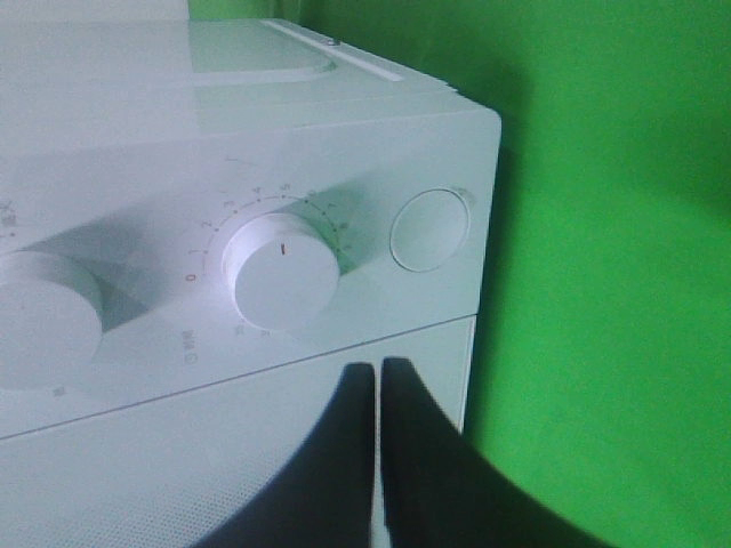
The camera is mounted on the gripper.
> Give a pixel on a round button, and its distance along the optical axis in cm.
<428, 230>, 21 centimeters
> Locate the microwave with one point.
<229, 102>
